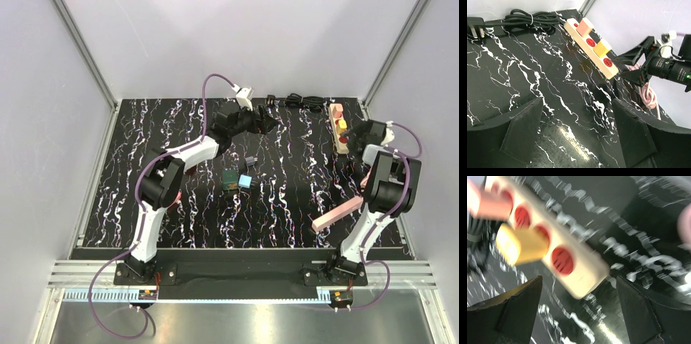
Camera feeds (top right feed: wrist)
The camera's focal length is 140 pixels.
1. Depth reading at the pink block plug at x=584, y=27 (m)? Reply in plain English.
I'd estimate 0.439 m.
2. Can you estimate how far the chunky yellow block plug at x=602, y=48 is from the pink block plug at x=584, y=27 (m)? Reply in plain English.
About 0.090 m.
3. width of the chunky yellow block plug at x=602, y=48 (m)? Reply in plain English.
Around 0.050 m across.
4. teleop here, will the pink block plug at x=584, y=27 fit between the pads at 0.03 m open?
no
